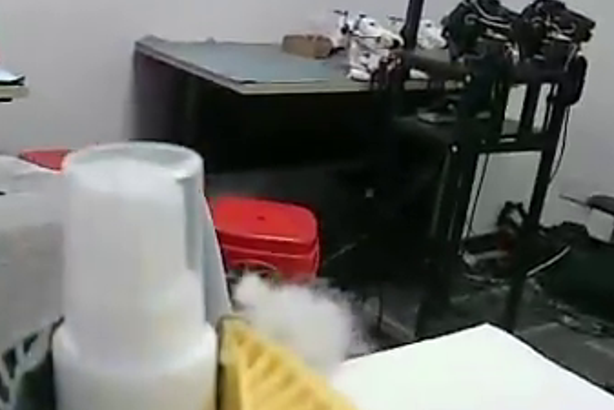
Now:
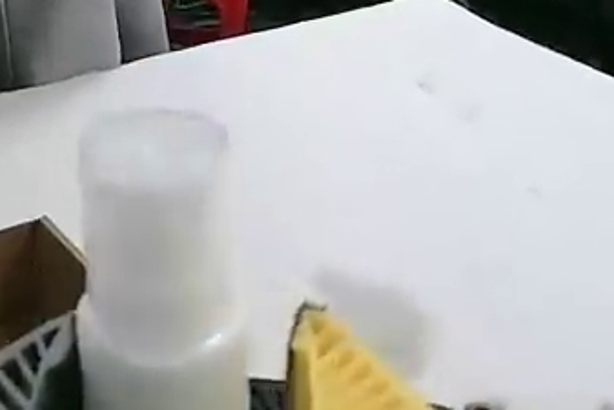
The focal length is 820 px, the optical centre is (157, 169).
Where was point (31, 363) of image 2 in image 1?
on the gripper
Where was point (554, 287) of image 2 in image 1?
out of view
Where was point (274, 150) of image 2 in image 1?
out of view
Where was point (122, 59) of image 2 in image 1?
hidden
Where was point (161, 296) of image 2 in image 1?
moved
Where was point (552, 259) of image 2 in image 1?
out of view
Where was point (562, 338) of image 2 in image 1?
out of view
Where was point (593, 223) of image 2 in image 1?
out of view
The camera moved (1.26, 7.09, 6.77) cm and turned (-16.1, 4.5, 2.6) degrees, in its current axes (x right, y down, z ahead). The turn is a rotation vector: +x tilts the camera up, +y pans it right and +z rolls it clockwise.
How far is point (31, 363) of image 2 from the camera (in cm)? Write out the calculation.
Same point in image 1: it moves with the camera, so can't triangulate
Depth by eye ~ 10.7 cm
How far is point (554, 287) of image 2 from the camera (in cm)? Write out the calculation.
Same point in image 1: out of view, so can't triangulate
Depth by eye ~ 40.1 cm
